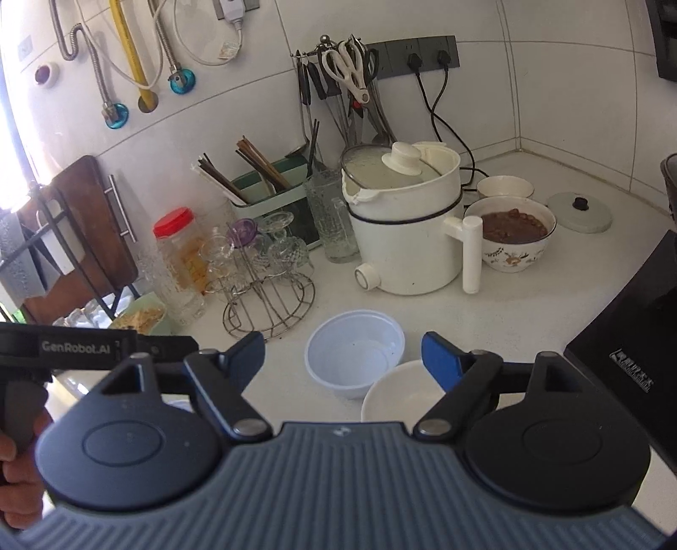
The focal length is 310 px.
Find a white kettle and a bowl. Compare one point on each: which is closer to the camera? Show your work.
White kettle: pixel (403, 193), depth ≈ 34.9 cm
Bowl: pixel (353, 348), depth ≈ 39.6 cm
Compare the depths: 34.9 < 39.6
Closer: white kettle
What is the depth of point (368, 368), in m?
0.364
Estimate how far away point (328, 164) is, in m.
0.628
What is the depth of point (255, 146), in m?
0.590
